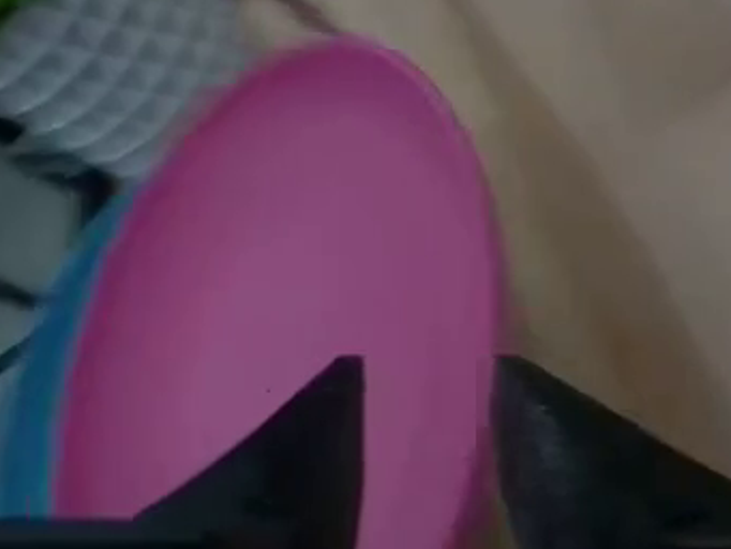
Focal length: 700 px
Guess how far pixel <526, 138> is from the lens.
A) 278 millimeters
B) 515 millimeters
A) 278 millimeters

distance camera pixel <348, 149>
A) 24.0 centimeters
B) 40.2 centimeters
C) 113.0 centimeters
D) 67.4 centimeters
A) 24.0 centimeters

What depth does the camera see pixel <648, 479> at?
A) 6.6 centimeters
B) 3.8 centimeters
A) 6.6 centimeters

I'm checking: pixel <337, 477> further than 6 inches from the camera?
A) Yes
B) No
B) No

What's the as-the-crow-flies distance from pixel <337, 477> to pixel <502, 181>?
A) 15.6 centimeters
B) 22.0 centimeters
B) 22.0 centimeters

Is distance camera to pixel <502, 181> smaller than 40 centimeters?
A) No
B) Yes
B) Yes

